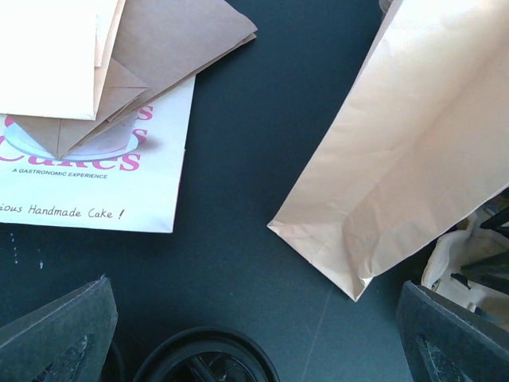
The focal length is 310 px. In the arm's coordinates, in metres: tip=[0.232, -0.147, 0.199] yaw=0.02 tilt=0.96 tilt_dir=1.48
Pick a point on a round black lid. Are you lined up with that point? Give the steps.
Round black lid: pixel (203, 360)
Going straight down, the gripper lands at: (230, 332)
Gap right in the picture ≈ -0.015 m
Gap up in the picture ≈ -0.016 m
Picture right, in the arm's axes = (cos(yaw), sin(yaw)) = (cos(0.02), sin(0.02)) = (1.000, 0.020)
Picture up, in the arm's axes = (-sin(yaw), cos(yaw)) = (-0.020, 1.000)
Move = gap right * picture right + gap up * picture up = -0.015 * (1.000, 0.020) + (-0.016) * (-0.020, 1.000) = (-0.015, -0.016) m
New position = tip + move = (0.232, -0.147) + (-0.015, -0.016) = (0.217, -0.163) m
Length of the move = sqrt((-0.015)^2 + (-0.016)^2) = 0.022 m
Lined up (within 0.02 m)? 0.022 >= 0.02, so no
